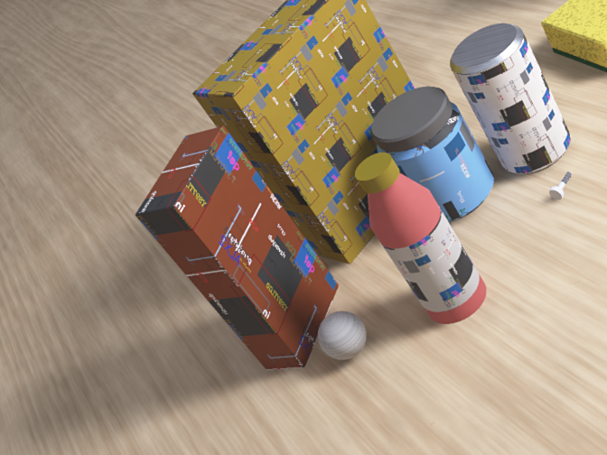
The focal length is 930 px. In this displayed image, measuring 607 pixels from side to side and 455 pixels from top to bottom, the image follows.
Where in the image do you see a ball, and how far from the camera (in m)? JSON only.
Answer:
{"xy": [341, 335], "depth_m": 0.744}

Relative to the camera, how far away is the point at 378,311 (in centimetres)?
79.3

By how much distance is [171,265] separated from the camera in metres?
1.034

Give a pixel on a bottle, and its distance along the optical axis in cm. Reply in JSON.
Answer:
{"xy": [420, 241], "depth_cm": 68.6}

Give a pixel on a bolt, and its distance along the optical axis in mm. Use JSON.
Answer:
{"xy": [558, 190], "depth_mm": 770}

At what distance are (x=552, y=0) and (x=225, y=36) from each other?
0.598 meters

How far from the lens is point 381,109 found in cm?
82.7

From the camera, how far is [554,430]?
2.013 ft

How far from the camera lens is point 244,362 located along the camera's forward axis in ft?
2.755

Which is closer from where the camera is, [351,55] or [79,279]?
[351,55]

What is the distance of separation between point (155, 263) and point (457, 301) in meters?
0.440

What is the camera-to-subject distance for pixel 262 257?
764 mm

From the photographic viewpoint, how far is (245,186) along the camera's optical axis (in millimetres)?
759

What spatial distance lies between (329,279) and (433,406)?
18.9cm

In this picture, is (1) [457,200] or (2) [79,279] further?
(2) [79,279]

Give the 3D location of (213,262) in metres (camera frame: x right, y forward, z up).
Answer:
(-0.070, 0.724, -0.027)

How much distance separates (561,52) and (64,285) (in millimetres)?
633

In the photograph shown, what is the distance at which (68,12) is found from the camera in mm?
2086

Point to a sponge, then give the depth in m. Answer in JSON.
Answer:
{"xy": [601, 32], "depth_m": 0.853}

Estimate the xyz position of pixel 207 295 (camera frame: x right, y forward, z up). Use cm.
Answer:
(-7.8, 76.1, -5.6)

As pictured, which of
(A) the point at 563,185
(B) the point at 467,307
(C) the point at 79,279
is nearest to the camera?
(B) the point at 467,307
